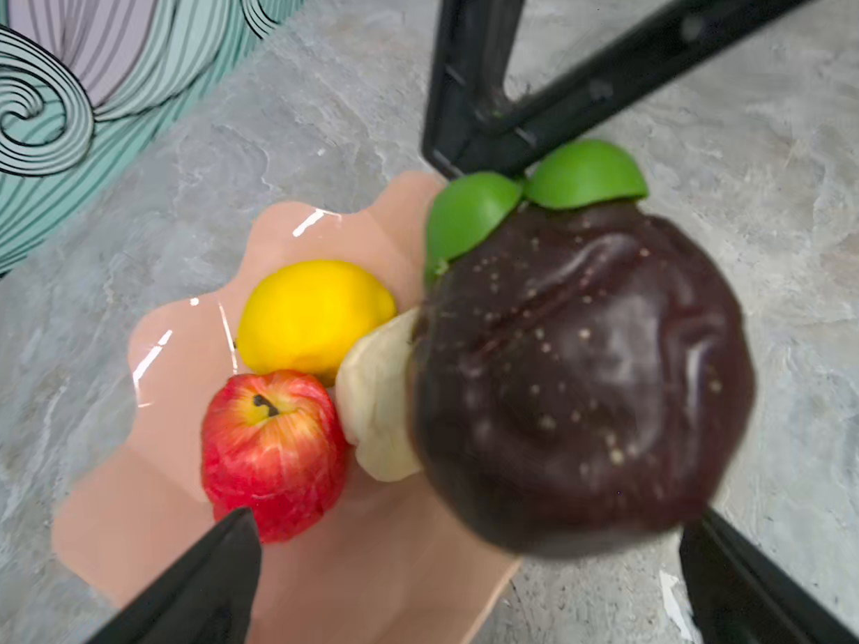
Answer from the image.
- Which direction, left or right, do you sweep the lemon at (x=318, y=304) to get it closer to the gripper, as the camera sees it?
= right
- If you push the lemon at (x=318, y=304) sideways from its left side, as seen from the camera, does it move toward the gripper or away from the gripper?
= toward the gripper
